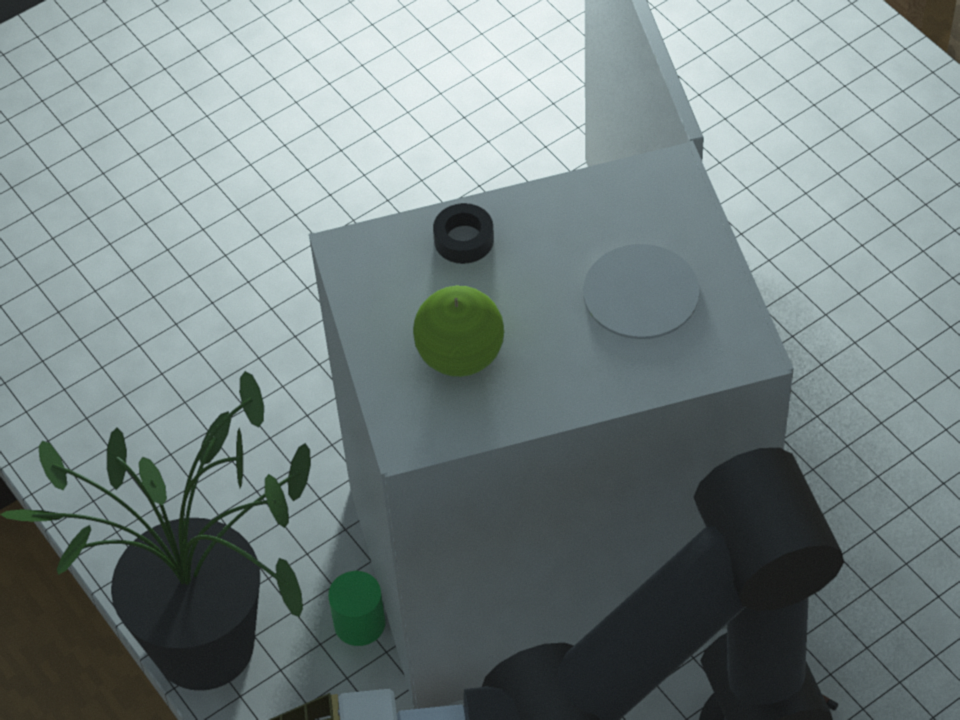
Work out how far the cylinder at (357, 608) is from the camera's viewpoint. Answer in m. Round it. 2.2 meters
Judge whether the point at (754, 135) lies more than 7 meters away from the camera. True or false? False
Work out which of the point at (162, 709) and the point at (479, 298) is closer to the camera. The point at (479, 298)
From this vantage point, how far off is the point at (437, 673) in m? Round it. 2.2 meters
